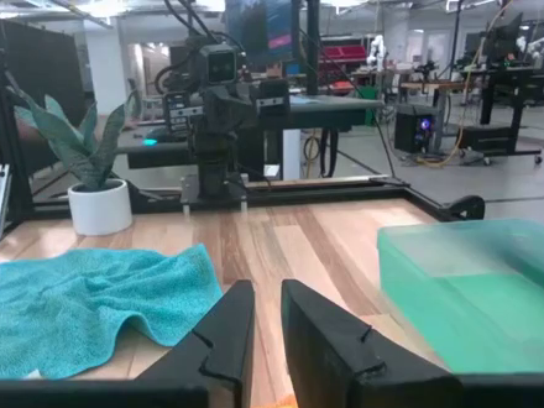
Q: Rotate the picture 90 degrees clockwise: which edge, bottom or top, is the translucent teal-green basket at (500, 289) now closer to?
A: Bottom
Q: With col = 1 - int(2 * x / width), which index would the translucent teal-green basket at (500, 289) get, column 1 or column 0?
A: Column 0
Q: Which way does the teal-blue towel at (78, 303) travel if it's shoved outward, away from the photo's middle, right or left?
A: Left
